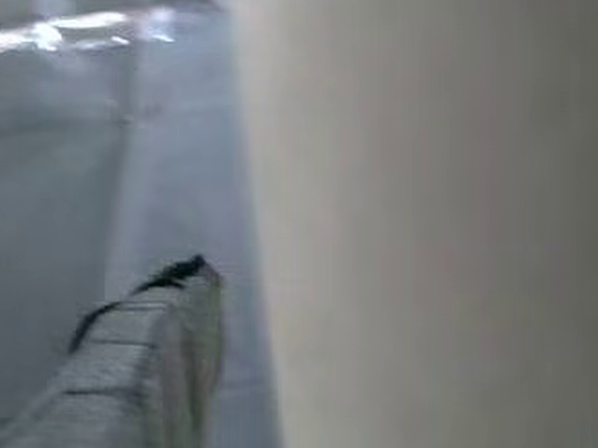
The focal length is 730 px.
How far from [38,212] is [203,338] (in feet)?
0.923

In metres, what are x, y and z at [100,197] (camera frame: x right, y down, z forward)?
(-0.096, -0.013, 0.357)

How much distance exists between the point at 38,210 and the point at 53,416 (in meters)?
0.301

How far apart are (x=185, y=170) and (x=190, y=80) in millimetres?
119

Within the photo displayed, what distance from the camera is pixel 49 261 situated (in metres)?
0.316

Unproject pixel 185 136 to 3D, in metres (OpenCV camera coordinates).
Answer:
(-0.062, -0.049, 0.403)

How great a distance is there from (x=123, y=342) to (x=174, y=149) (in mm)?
321

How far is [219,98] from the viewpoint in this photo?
44.3 centimetres

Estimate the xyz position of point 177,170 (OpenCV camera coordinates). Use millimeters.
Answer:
(-61, -27, 371)

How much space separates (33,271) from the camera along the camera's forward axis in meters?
0.311

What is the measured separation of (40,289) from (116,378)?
0.796 feet

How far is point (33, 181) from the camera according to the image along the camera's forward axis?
1.237 feet

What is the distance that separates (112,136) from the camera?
16.22 inches

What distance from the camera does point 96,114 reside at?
43.9 cm

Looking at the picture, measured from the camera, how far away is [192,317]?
3.59 inches

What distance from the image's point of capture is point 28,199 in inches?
14.25

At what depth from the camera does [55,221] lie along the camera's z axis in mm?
344
